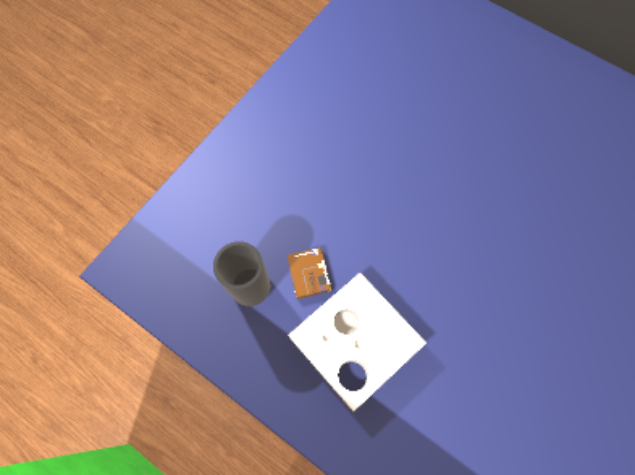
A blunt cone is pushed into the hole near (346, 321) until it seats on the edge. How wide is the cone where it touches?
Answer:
3.2 centimetres
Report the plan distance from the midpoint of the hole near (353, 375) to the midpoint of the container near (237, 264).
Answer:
17.4 centimetres
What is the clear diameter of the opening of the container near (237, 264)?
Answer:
4.7 centimetres
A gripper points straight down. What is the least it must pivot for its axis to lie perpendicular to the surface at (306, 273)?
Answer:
0 degrees
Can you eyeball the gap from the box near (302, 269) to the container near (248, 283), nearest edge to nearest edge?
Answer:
2.9 centimetres
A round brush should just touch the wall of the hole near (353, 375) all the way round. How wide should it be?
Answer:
3.6 centimetres
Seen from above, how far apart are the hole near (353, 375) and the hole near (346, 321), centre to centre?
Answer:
6.4 centimetres
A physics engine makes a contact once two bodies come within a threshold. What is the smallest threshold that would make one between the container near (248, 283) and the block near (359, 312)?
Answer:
5.8 centimetres
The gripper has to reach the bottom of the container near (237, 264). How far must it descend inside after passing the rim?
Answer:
9.3 centimetres
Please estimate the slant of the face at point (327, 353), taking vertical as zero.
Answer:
90 degrees
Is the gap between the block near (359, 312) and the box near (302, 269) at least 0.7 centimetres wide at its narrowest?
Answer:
Yep
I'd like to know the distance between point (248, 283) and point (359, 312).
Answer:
14.8 centimetres
